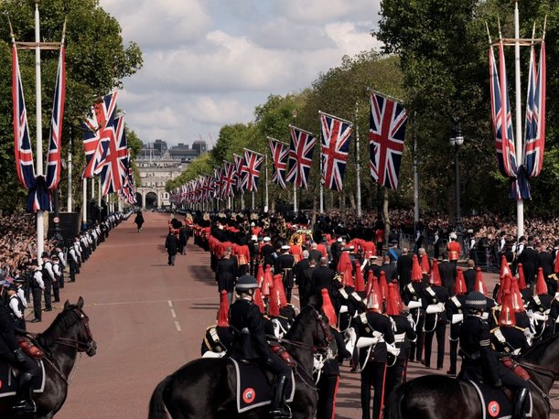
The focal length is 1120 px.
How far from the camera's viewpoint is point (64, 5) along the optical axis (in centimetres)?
7131

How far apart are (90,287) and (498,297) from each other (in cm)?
2269

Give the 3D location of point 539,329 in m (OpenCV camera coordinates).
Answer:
(4.82, 2.23, 20.61)

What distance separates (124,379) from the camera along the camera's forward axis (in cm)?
2062

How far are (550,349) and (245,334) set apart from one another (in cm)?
339

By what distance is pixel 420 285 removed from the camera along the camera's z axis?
21630 mm

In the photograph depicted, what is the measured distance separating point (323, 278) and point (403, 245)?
2224 centimetres

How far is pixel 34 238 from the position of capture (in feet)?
155

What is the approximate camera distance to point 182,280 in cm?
4195

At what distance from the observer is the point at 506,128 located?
114 feet

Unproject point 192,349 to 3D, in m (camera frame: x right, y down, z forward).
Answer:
(-1.86, 3.01, 24.06)

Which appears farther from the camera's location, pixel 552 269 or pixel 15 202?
pixel 15 202

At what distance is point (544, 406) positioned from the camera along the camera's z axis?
11.7m

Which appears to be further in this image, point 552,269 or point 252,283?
point 552,269

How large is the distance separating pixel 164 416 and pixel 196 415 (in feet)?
1.10

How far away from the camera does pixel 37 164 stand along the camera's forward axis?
118 feet

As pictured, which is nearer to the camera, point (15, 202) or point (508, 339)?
point (508, 339)

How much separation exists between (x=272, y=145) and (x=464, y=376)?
52.9 meters

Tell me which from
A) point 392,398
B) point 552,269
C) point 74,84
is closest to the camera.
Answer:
point 392,398

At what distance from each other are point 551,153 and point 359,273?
2450 centimetres

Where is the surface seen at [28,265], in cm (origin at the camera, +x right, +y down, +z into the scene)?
(-713, 161, 3220)

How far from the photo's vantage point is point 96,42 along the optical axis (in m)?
71.4

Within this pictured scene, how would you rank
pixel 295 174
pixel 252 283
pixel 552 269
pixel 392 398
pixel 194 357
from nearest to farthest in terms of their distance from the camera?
pixel 392 398, pixel 252 283, pixel 194 357, pixel 552 269, pixel 295 174
